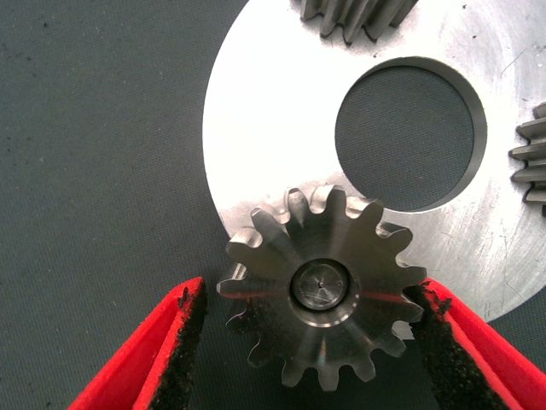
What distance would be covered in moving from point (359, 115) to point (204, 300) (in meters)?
0.080

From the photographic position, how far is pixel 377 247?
0.076 meters

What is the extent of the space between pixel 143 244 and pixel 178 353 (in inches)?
2.03

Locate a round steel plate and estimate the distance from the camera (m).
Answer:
(273, 111), 0.107 m

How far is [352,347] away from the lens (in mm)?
80

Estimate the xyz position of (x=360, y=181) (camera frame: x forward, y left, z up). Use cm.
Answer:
(11.4, -2.9, 0.7)

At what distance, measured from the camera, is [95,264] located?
11.4 cm

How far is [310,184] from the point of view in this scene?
0.356ft

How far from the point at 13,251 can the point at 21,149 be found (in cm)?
3.6

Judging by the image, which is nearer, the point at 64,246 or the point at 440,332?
the point at 440,332

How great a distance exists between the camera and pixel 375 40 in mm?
105

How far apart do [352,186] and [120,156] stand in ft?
0.263

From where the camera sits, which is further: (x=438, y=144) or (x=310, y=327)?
(x=438, y=144)

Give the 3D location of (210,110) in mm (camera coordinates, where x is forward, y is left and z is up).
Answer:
(107, 22, 29)

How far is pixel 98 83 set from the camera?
112 millimetres

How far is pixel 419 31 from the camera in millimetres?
106

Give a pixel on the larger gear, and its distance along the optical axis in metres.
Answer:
(322, 286), 0.080 metres

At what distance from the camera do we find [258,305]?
78 millimetres
